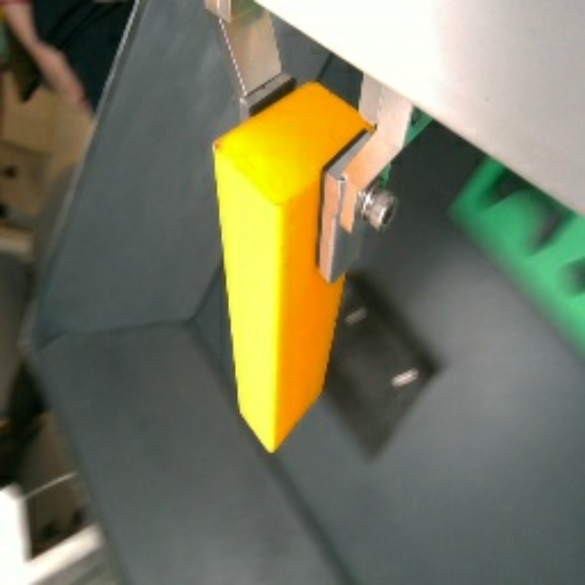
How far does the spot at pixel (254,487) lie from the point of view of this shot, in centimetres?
47.1 centimetres
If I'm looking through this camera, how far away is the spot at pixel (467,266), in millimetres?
373 millimetres
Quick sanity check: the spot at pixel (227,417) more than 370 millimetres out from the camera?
yes
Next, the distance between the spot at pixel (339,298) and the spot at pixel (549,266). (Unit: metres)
0.232 metres
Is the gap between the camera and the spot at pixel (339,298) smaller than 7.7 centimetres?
no
